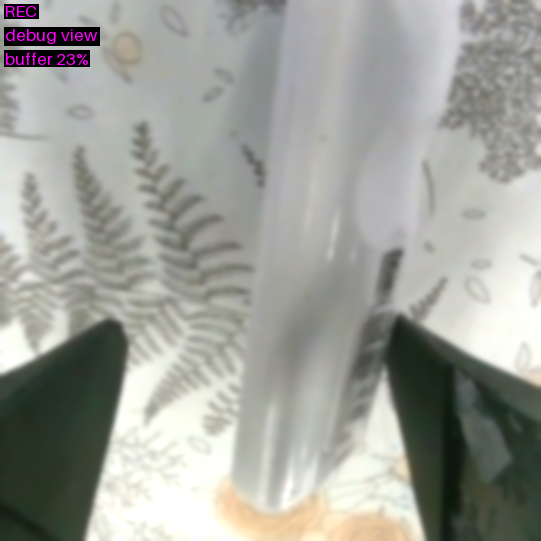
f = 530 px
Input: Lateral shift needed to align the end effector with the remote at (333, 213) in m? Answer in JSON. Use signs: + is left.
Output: {"left_m": -0.020}
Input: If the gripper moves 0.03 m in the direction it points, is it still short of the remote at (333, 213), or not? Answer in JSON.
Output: {"value": false}
